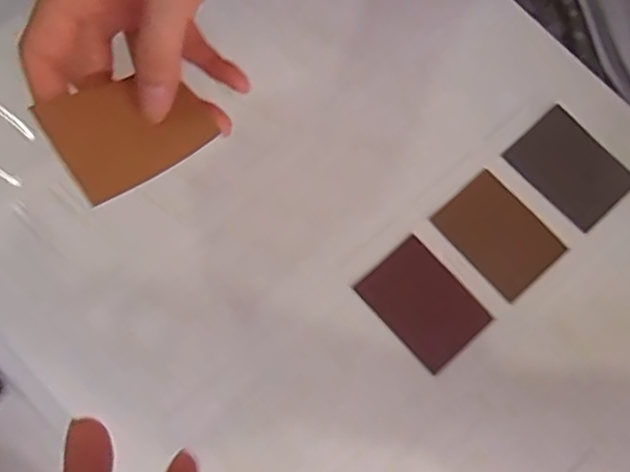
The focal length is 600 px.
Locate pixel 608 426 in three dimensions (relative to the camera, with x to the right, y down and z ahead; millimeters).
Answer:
(156, 101, 300)

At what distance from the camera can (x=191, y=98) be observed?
0.296 m

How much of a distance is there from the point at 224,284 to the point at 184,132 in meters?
0.095

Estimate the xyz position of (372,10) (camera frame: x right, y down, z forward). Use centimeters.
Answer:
(3.7, -14.2, 38.9)

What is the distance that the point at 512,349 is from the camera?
0.321 meters

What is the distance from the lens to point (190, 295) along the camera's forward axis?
0.347 metres

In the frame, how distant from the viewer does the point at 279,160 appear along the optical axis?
372 millimetres

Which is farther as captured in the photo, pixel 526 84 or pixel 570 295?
pixel 526 84

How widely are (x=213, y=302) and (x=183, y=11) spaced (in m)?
0.152

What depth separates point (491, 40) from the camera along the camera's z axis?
1.223 feet

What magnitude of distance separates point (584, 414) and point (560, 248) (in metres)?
0.093

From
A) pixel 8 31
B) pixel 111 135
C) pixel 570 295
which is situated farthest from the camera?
pixel 8 31

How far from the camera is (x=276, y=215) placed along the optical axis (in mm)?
361

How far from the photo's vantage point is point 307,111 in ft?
1.244

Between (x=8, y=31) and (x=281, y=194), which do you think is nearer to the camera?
(x=281, y=194)

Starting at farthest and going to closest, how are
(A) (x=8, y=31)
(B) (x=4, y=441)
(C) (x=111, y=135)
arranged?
(A) (x=8, y=31), (B) (x=4, y=441), (C) (x=111, y=135)

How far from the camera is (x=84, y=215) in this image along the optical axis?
0.357m

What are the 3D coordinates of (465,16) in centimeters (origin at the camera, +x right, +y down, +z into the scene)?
(9.5, -13.7, 37.9)

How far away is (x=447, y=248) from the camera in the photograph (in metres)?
0.341

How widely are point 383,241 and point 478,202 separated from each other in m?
0.059

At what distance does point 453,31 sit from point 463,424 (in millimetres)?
240

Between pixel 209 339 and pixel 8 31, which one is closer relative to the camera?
pixel 209 339

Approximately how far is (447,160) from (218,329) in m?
0.165
